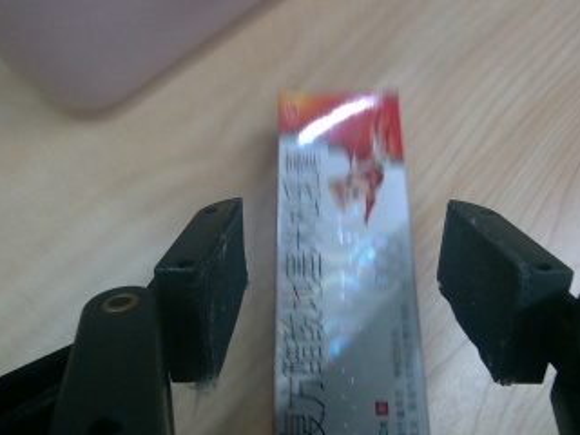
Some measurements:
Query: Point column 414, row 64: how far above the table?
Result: 0 millimeters.
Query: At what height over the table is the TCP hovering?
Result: 24 millimeters.
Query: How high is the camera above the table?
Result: 134 millimeters.
